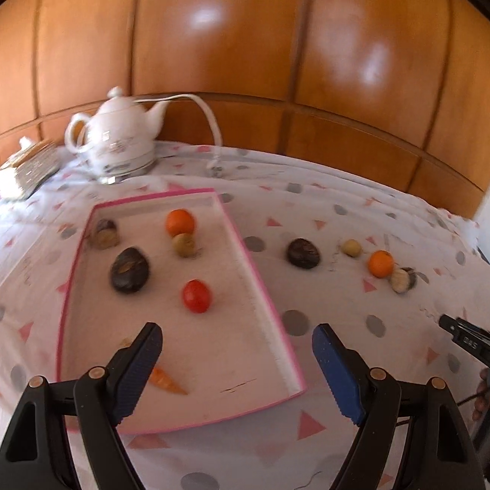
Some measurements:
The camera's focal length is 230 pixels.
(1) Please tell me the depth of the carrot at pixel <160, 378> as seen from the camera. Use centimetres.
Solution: That's 15.5 centimetres.
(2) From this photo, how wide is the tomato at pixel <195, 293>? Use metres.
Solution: I'd say 0.029 metres.
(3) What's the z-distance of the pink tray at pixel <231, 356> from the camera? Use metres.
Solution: Approximately 0.187 metres.
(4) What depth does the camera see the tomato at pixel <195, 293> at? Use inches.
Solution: The depth is 7.9 inches.
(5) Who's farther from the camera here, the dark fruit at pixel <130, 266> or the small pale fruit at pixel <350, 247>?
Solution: The small pale fruit is more distant.
